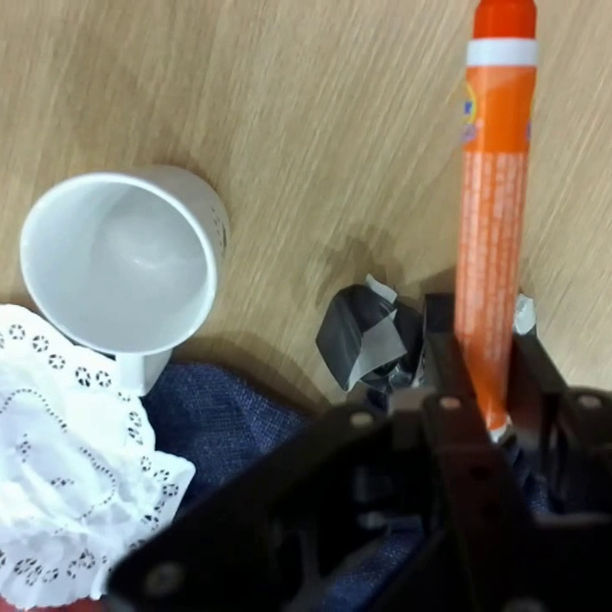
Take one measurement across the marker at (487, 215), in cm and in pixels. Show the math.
Actual size ~ 1.6 cm
Opposite edges: (461, 214), (524, 217)
Apparent size = sqrt((524 - 461)**2 + (217 - 214)**2) = 63 px
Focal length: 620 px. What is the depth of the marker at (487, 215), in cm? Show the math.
Distance from the camera = focal length * actual size / apparent size = 620 * 1.6 / 63 = 15.7 cm
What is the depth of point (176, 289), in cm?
36.5
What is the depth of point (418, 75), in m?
0.360
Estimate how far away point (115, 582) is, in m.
0.081
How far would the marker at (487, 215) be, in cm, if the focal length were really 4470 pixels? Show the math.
Distance from the camera = focal length * actual size / apparent size = 4470 * 1.6 / 63 = 113.5 cm
